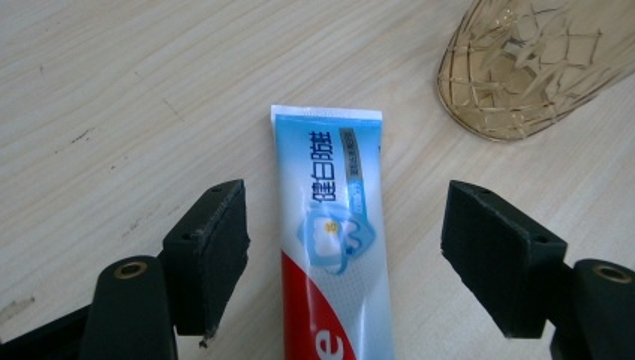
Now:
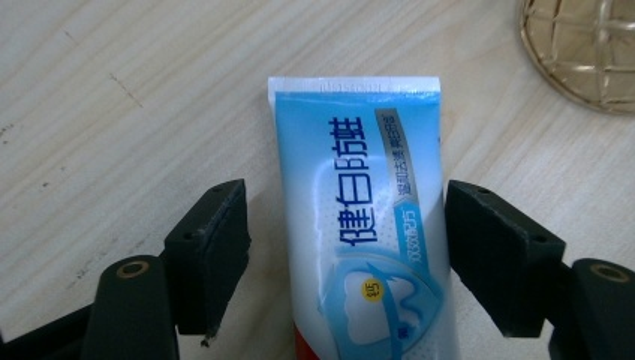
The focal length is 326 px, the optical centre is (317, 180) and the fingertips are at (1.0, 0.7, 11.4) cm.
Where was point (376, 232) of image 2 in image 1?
[335, 195]
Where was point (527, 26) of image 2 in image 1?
[439, 84]
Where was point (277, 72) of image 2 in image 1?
[277, 103]
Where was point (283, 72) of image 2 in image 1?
[281, 103]
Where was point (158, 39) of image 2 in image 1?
[197, 79]
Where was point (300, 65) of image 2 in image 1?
[291, 100]
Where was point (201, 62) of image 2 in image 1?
[225, 95]
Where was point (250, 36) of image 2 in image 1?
[260, 81]
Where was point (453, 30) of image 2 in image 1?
[393, 84]
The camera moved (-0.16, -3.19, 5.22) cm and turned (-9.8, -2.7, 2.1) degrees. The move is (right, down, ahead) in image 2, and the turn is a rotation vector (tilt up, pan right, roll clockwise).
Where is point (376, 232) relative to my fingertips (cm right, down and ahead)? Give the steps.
Same point in image 1: (335, 195)
Lens distortion: small
With the camera's turn undone = (335, 195) rotated by (9.8, 2.7, -2.1) degrees = (350, 138)
Disparity in y = 138 - 232 = -94 px
Pixels from centre = 138 - 180 = -42 px
Depth = (focal length × move down - pixels from centre × move ahead) / disparity = (326 × (-3.19) - (-42) × 5.22) / (-94) = (-1039.94 - (-219.24)) / (-94) = -820.7 / (-94) = 8.7 cm
Right of the camera = (x - centre x) × depth / focal length = (376 - 317) × 8.7 / 326 = 1.6 cm
Down from the camera = (y - centre y) × depth / focal length = (232 - 180) × 8.7 / 326 = 1.4 cm
Offset = (right, down, depth) - fingertips = (1.6, 1.4, 8.7) - (1.0, 0.7, 11.4) = (0.6, 0.7, -2.7) cm
Would the fingertips close on that exact spot? maybe
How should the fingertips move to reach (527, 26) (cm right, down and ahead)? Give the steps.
Same point in image 1: (439, 84)
Lens distortion: small
With the camera's turn undone = (439, 84) rotated by (9.8, 2.7, -2.1) degrees = (461, 12)
Disparity in x = 461 - 527 = -66 px
Pixels from centre = 461 - 317 = 144 px
Depth = (focal length × move right - pixels from centre × move ahead) / disparity = (326 × (-0.16) - 144 × 5.22) / (-66) = (-52.16 - 751.68) / (-66) = -803.84 / (-66) = 12.2 cm
Right of the camera = (x - centre x) × depth / focal length = (527 - 317) × 12.2 / 326 = 7.9 cm
Down from the camera = (y - centre y) × depth / focal length = (26 - 180) × 12.2 / 326 = -5.8 cm
Offset = (right, down, depth) - fingertips = (7.9, -5.8, 12.2) - (1.0, 0.7, 11.4) = (6.9, -6.5, 0.8) cm
Would the fingertips close on that exact spot? no
